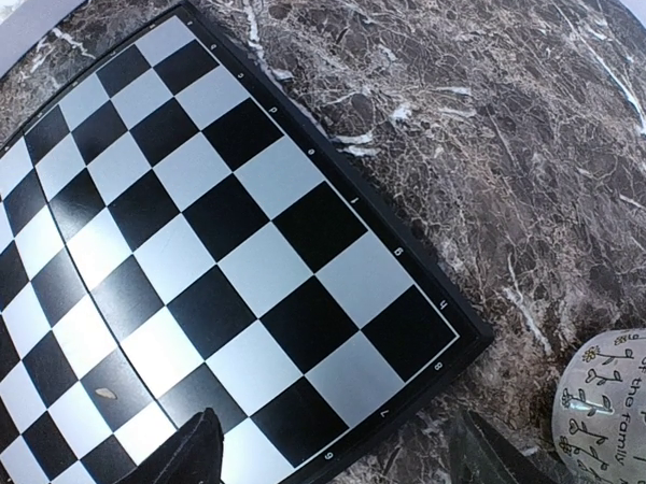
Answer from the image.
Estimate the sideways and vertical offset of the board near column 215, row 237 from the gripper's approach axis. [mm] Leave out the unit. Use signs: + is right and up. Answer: -55, 21
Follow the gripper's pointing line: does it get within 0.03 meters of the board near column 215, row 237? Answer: No.
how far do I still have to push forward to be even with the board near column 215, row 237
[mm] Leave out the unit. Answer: 88
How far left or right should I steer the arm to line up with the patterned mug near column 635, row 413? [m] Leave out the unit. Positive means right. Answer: 0.119
